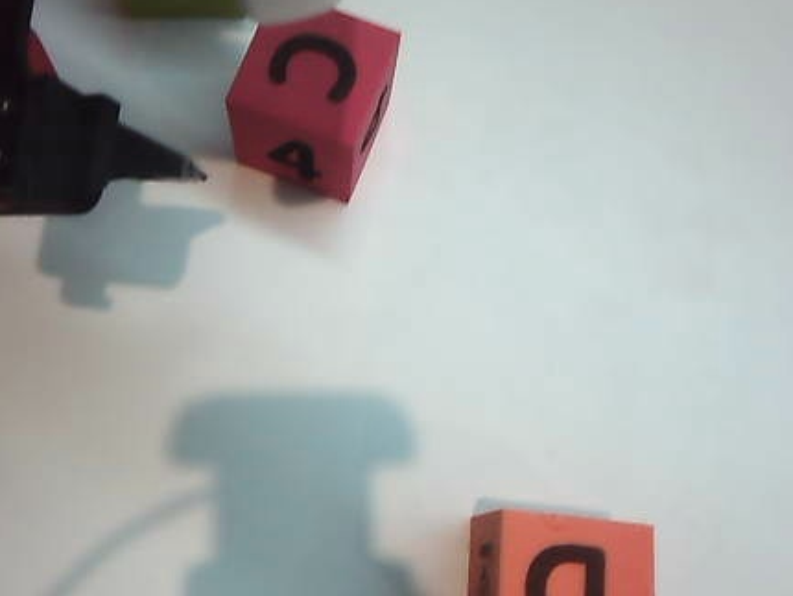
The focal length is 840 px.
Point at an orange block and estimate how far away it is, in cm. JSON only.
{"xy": [561, 584], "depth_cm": 26.7}
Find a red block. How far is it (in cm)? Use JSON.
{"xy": [310, 93], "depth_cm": 30.5}
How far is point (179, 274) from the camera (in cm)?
33.7
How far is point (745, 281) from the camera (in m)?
0.350
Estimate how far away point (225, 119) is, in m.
0.355
